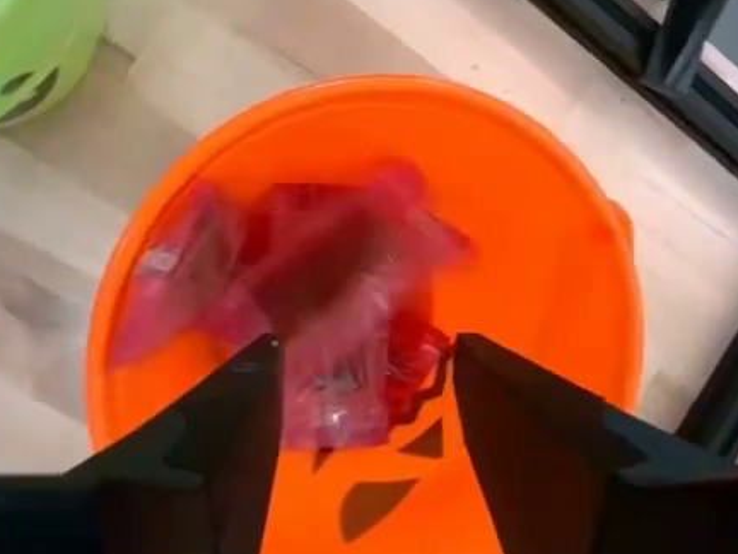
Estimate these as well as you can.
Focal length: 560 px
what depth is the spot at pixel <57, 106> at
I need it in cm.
Close to 21.9 cm.

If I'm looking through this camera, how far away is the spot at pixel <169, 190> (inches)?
Close to 4.9 in.

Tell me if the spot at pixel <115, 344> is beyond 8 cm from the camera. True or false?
True.

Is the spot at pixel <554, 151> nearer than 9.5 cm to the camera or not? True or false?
False.

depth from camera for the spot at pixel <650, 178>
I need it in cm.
Approximately 28.8 cm.

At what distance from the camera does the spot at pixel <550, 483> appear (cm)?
It's roughly 7.4 cm from the lens.

